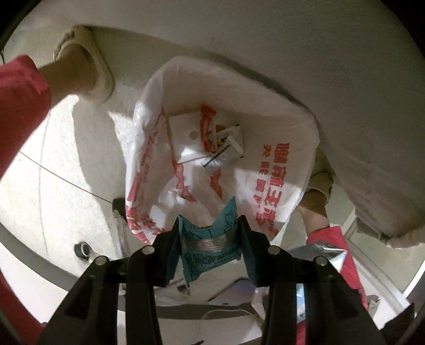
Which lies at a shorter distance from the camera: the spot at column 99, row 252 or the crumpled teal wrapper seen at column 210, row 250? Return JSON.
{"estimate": "crumpled teal wrapper seen at column 210, row 250"}
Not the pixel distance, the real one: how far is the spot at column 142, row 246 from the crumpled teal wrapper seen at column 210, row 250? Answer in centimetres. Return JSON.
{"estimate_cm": 44.4}
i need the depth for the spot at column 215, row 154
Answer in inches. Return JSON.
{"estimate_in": 14.6}
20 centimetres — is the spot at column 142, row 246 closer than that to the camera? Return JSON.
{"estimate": false}
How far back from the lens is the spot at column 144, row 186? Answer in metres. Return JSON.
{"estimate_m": 0.206}
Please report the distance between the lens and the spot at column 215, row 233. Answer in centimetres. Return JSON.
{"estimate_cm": 9.8}
